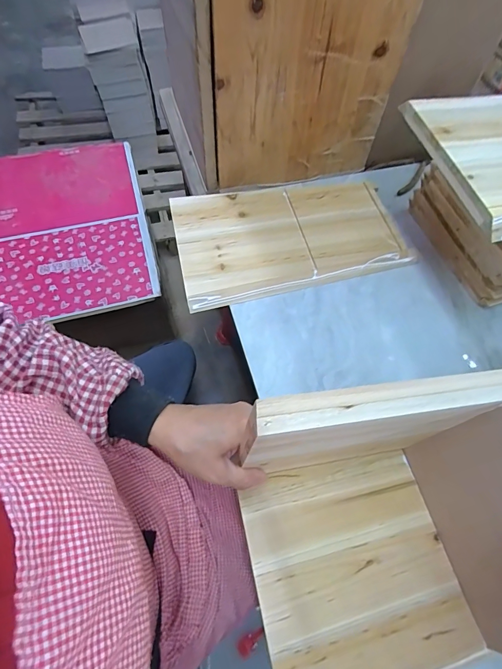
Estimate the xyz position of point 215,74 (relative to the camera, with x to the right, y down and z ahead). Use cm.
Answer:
(-4.8, -35.1, 48.9)

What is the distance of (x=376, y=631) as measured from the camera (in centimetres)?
34.3

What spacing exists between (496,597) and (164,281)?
4.055ft

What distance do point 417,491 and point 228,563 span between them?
0.895 feet

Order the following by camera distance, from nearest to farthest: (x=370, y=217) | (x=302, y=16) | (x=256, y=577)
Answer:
(x=256, y=577) → (x=302, y=16) → (x=370, y=217)

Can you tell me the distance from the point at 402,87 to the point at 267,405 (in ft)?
2.037

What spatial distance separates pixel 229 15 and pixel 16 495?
546mm

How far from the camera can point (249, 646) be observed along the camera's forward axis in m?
0.652

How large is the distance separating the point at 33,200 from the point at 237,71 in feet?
2.664

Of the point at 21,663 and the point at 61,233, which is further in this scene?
the point at 61,233

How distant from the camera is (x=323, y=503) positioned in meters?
0.396

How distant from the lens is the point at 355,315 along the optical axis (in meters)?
0.542

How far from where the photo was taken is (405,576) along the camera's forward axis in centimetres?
36.6

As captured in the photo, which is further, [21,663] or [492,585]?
[492,585]

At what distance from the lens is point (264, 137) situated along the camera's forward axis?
1.938 feet

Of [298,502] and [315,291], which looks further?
[315,291]

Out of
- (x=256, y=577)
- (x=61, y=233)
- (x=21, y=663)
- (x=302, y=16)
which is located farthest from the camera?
(x=61, y=233)

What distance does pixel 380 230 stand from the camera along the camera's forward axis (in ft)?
1.985

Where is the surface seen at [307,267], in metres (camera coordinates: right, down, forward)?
(0.088, -0.103, 0.559)

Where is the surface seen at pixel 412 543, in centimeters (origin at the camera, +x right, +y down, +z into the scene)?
(17.0, 22.0, 38.1)

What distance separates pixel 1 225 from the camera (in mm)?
983

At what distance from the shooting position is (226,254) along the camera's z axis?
0.562m

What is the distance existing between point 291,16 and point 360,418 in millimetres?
507
